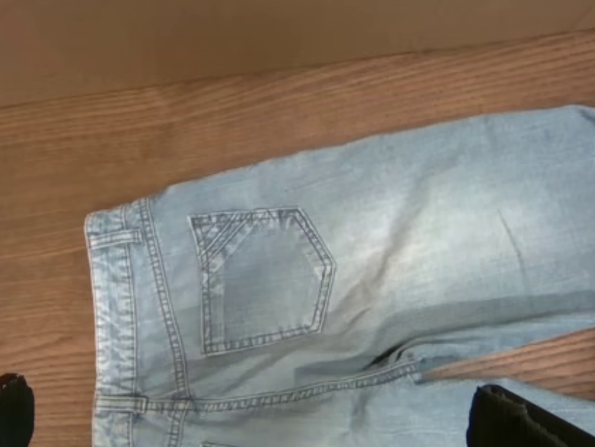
the denim shorts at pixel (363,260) horizontal side vs hand: right
lateral move to align with the back pocket at pixel (267,263) (centimetres; positive means left): -1.2
the back pocket at pixel (267,263) ahead of fingertips along the gripper's axis (centimetres): 31.2
the denim shorts camera depth (centimetres): 42.9
